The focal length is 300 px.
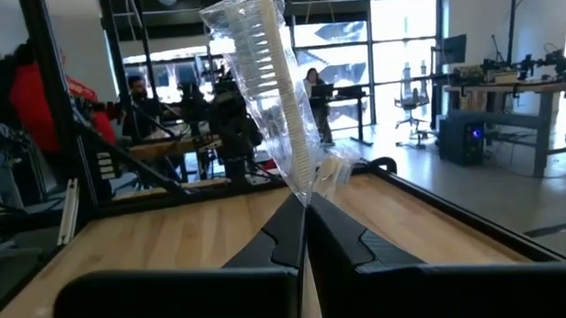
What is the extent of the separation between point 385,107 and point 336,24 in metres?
1.43

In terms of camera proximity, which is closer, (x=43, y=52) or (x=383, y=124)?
(x=43, y=52)

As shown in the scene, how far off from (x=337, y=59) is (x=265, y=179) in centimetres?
404.6

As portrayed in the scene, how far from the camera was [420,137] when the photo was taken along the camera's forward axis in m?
3.98

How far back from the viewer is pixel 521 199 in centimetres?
231.0

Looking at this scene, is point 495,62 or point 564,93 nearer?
point 564,93

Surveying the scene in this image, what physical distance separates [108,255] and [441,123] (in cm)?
360.7

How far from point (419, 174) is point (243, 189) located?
8.793 feet

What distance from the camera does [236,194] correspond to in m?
0.76

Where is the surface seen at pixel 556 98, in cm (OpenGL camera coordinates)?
(243.5, 53.5, -263.9)

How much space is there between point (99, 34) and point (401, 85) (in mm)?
3971

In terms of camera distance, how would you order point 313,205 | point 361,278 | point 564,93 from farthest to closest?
point 564,93, point 313,205, point 361,278

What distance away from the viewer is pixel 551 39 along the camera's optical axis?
125.31 inches

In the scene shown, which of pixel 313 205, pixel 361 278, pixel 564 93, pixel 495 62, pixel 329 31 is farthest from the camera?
pixel 329 31

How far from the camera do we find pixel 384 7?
4297mm

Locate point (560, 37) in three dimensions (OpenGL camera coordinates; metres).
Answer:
(2.932, 1.282, -3.126)

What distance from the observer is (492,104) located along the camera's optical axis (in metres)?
3.22

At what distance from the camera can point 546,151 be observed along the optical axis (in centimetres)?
265.5

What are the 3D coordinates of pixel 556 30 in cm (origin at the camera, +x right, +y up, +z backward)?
(290.7, 136.1, -314.9)

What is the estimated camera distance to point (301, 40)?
168.82 inches

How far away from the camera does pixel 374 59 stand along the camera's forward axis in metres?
4.45

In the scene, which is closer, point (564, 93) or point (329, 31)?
point (564, 93)

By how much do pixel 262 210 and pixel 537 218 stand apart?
2277 millimetres
